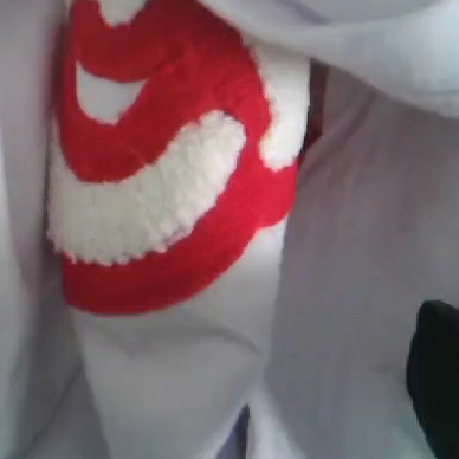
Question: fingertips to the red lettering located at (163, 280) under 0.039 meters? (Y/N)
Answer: Y

